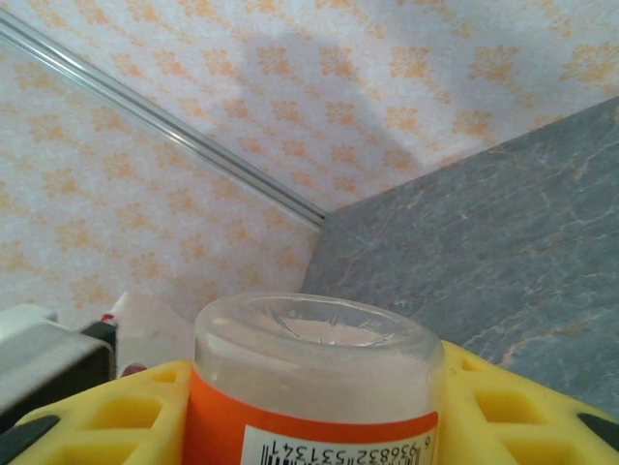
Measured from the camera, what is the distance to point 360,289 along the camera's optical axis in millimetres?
597

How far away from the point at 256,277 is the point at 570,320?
56.9cm

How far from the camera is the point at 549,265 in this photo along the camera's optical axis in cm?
36.1

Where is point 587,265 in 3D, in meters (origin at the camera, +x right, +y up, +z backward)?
(0.244, -0.032, -0.333)

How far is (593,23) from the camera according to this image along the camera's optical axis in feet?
1.174

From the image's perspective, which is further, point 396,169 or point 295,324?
point 396,169

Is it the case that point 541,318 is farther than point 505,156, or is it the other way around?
point 505,156

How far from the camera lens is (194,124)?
0.726 metres

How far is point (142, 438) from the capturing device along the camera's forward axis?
5.7 centimetres

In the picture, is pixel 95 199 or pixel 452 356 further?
pixel 95 199

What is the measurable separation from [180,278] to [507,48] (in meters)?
0.612

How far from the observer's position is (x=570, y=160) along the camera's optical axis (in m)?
0.399

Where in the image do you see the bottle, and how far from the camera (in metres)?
(309, 407), 0.061 metres

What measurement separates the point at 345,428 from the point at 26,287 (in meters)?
0.680

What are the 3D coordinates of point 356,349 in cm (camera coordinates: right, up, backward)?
(0.8, -2.1, -6.7)

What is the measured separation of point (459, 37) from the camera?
41.1 cm

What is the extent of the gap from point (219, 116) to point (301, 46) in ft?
0.815

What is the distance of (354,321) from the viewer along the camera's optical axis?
0.097 m
